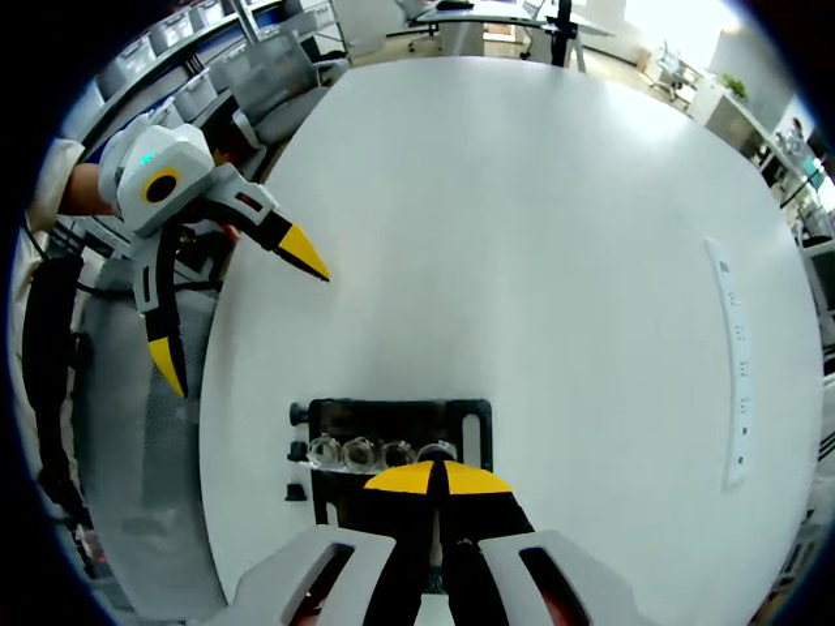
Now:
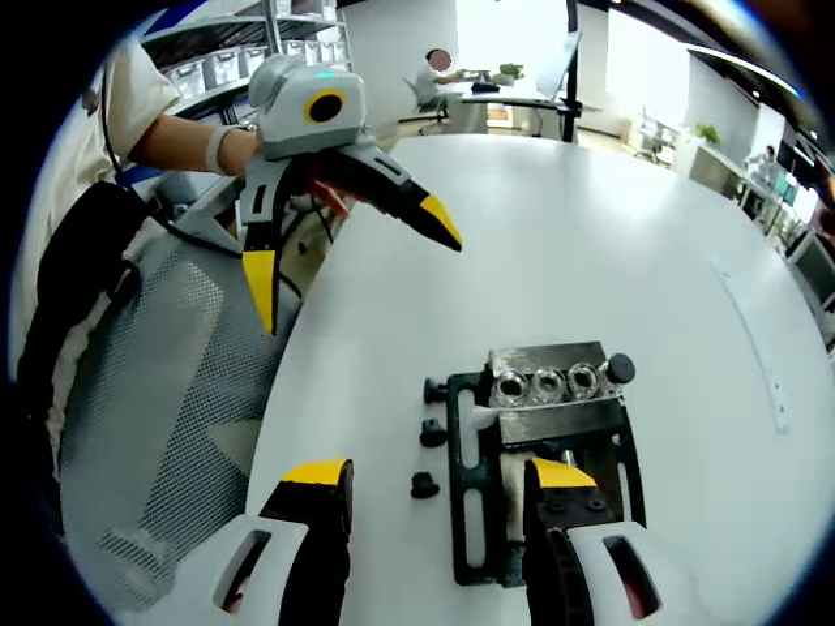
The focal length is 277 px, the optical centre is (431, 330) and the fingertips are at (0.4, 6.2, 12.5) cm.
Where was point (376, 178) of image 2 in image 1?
[239, 217]
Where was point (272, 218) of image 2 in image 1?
[158, 304]
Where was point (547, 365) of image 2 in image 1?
[368, 432]
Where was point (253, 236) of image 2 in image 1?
[151, 322]
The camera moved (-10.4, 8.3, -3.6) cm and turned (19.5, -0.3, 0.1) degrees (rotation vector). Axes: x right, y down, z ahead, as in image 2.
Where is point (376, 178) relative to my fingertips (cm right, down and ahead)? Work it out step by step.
Match in image 1: (239, 217)
Lens distortion: too large to triangulate
Depth ≈ 18.9 cm
Right of the camera ≈ -4.3 cm
Down from the camera ≈ -11.9 cm
Offset = (right, down, depth) - fingertips = (-4.3, -11.9, 18.9) - (0.4, 6.2, 12.5) = (-4.7, -18.1, 6.4) cm
Between the fingers? no
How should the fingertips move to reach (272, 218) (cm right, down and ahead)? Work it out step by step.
Match in image 1: (158, 304)
Lens distortion: large, but it has little effect on this depth
With the camera's turn undone = (158, 304) rotated by (-19.5, 0.3, -0.1) degrees = (154, 400)
Shift in y = 400 - 218 = 182 px
Pixels from centre = 400 - 330 = 70 px
Depth = (focal length * move down - pixels from centre * move ahead) / shift = (277 * 8.3 - 70 * (-3.6)) / 182 = (2299.1 - (-252)) / 182 = 2551.1 / 182 = 14.0 cm
Right of the camera ≈ -9.8 cm
Down from the camera ≈ -6.9 cm
Offset = (right, down, depth) - fingertips = (-9.8, -6.9, 14.0) - (0.4, 6.2, 12.5) = (-10.2, -13.1, 1.5) cm
Between the fingers? no
